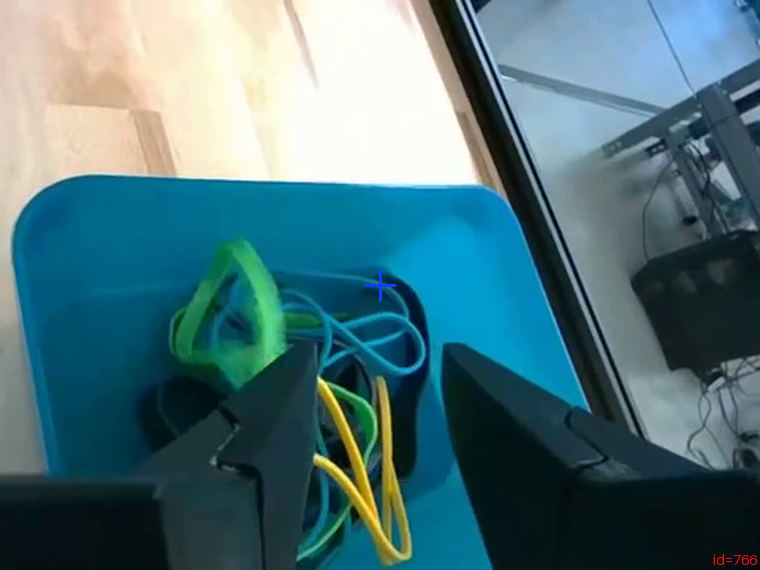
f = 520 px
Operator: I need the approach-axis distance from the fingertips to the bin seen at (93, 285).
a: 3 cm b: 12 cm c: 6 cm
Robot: c
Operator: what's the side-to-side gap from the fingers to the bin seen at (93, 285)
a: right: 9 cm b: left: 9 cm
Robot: b
